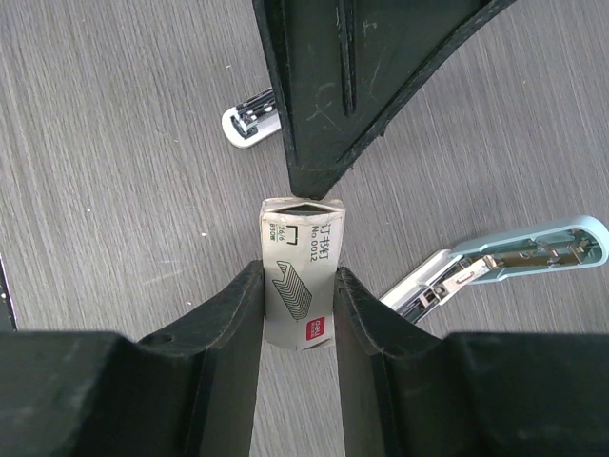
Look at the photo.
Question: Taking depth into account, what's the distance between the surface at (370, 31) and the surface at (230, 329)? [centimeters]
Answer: ~9.2 cm

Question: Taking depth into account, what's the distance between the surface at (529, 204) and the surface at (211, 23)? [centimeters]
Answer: ~30.7 cm

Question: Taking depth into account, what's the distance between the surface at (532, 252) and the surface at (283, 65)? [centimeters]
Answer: ~20.4 cm

